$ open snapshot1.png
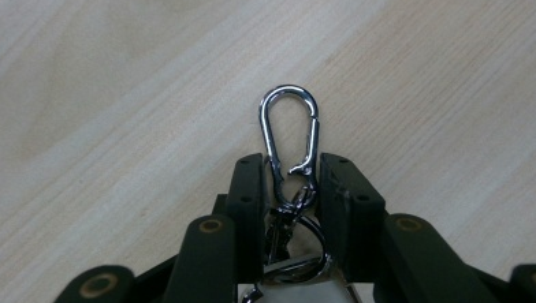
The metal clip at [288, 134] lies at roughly 11 centimeters from the camera.
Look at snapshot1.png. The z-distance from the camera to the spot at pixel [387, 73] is 11 centimeters.
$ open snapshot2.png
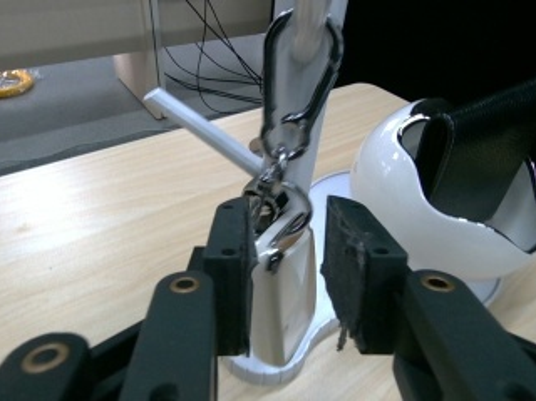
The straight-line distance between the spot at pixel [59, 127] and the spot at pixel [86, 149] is 25 centimeters.
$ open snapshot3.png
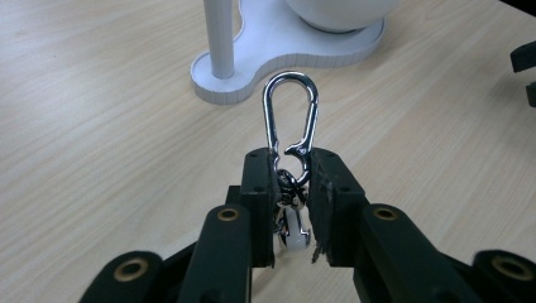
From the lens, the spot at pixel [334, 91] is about 27 centimeters away.
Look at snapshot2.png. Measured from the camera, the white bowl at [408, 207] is 22 centimeters away.
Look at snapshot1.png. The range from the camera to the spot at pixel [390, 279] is 6 centimeters.
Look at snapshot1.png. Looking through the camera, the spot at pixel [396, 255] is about 6 centimeters away.
